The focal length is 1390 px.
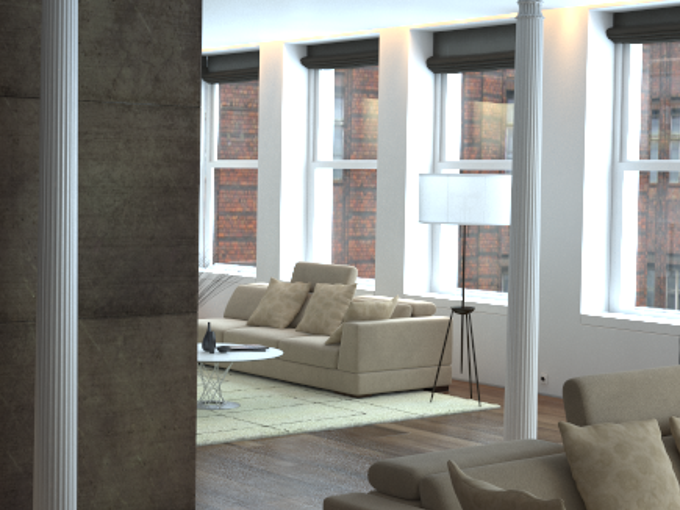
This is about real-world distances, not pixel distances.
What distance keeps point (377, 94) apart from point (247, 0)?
288 cm

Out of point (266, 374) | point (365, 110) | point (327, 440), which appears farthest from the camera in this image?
point (365, 110)

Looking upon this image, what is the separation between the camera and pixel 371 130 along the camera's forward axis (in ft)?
43.0

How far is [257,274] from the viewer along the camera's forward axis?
45.8ft

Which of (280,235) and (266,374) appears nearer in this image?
(266,374)

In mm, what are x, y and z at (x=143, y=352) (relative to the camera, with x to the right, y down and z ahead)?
(-943, 467, 6640)

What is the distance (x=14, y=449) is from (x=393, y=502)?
2294mm

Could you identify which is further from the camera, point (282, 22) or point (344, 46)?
point (344, 46)

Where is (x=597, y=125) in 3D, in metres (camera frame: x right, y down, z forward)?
(1.99, -0.99, 10.67)

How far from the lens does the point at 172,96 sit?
262 inches

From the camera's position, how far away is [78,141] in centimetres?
636

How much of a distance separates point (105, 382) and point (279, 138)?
7.34 m

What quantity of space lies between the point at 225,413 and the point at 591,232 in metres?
3.18

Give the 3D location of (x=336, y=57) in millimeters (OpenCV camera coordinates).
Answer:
(-31, -1893, 13248)

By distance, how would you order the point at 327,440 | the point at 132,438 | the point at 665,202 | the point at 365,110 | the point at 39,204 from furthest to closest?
1. the point at 365,110
2. the point at 665,202
3. the point at 327,440
4. the point at 132,438
5. the point at 39,204

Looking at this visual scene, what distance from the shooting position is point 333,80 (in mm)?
13541

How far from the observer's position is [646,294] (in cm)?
1058

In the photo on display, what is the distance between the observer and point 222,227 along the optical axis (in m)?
15.0

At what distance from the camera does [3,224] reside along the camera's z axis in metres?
6.15

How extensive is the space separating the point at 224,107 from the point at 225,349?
5561 mm

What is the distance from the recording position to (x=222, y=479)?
25.2 feet

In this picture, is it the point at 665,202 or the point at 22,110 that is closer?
the point at 22,110

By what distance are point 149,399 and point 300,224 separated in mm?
7218
